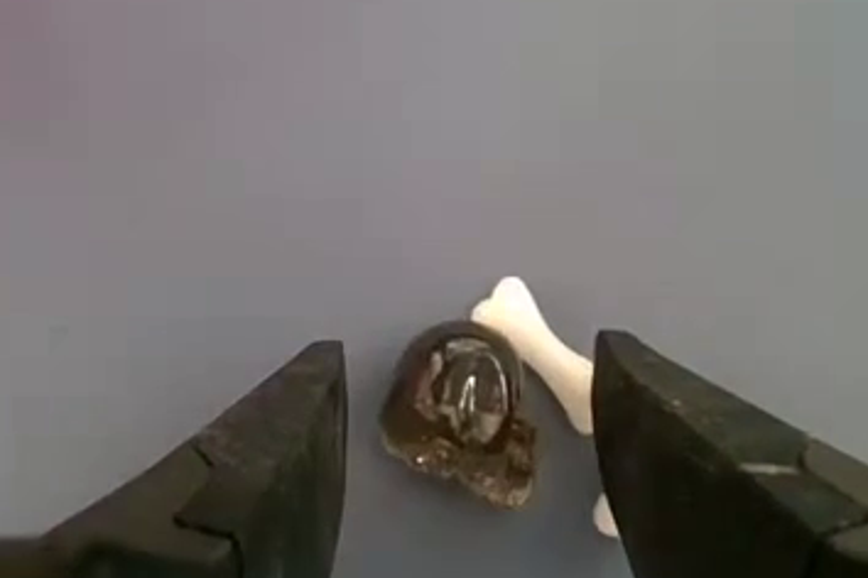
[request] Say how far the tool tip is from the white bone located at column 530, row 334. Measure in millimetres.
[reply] The white bone located at column 530, row 334 is 10 millimetres away.
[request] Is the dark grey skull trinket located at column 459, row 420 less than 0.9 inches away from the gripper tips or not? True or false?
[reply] True.
